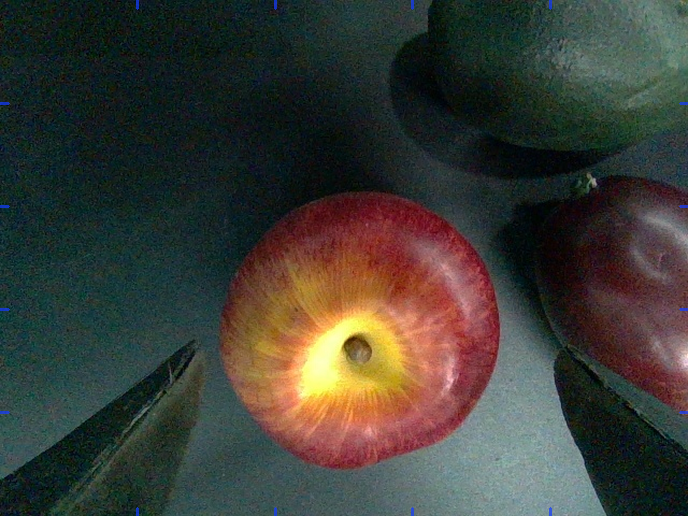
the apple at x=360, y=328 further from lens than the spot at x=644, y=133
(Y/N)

N

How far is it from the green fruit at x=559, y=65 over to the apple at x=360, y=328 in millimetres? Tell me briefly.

I get 87 mm.

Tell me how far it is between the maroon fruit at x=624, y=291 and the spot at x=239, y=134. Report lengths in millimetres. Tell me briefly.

About 141 mm apart.

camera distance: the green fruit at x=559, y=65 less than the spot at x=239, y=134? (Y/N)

Y

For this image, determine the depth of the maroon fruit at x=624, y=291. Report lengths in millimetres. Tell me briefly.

Its depth is about 123 mm.

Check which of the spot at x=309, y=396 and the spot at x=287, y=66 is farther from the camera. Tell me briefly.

The spot at x=287, y=66 is more distant.

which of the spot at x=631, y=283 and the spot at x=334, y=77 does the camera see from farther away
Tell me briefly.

The spot at x=334, y=77, it's more distant.

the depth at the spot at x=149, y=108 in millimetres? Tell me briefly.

Estimated at 163 mm.

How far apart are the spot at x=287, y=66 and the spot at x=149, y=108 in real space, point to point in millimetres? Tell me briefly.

Just about 55 mm.

